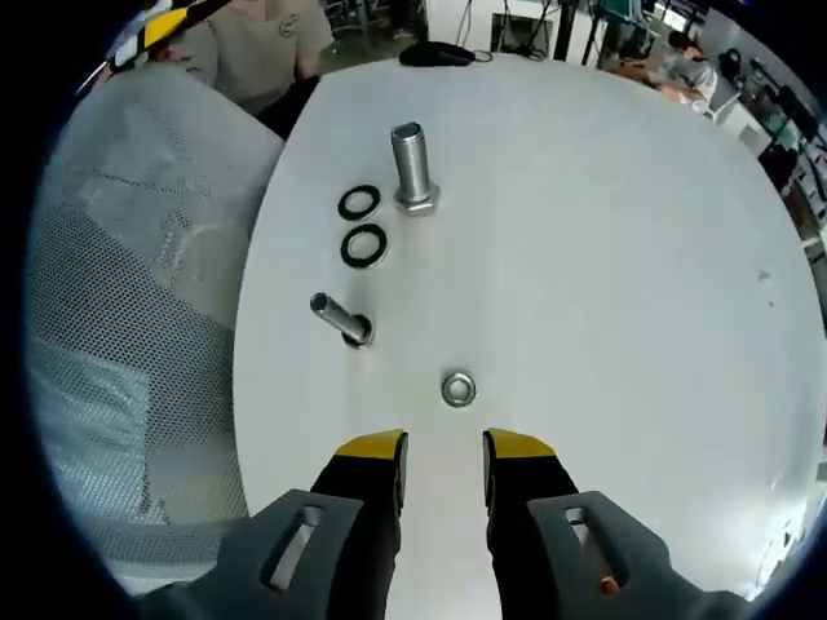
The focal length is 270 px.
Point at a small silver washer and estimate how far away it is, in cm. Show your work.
Location: (458, 380)
Edges: (459, 372), (459, 407)
Size in the image = 407 - 372 = 35 px
Real size ~ 2.0 cm
Depth = focal length * real size / size in the image = 270 * 2.0 / 35 = 15.4 cm
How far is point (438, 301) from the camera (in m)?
0.17
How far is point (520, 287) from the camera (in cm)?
16.6
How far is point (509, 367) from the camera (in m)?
0.15
